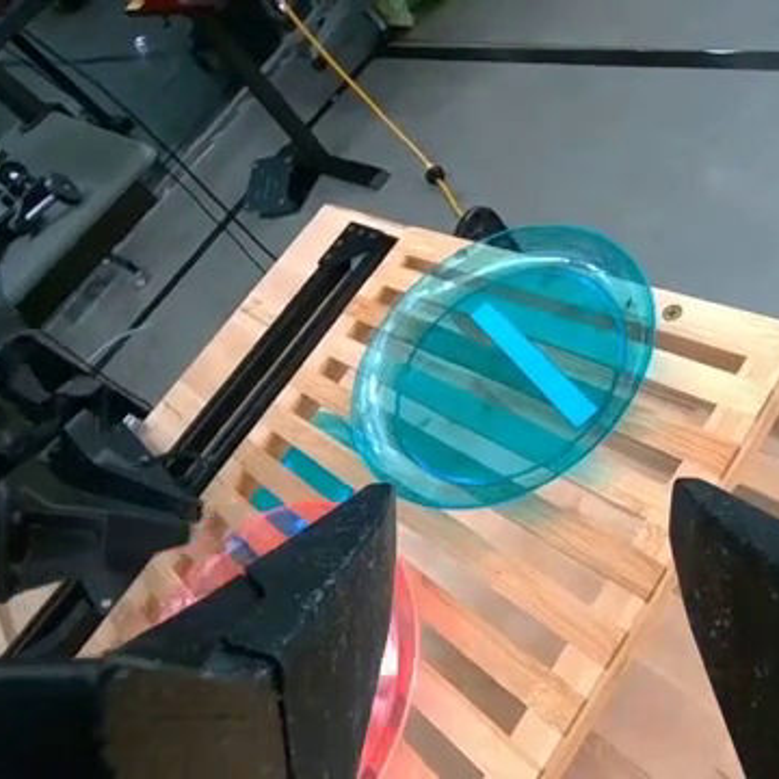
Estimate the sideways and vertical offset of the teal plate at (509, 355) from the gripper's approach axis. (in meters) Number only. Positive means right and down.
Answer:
(0.01, 0.05)
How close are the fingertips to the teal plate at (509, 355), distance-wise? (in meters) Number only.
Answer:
0.24
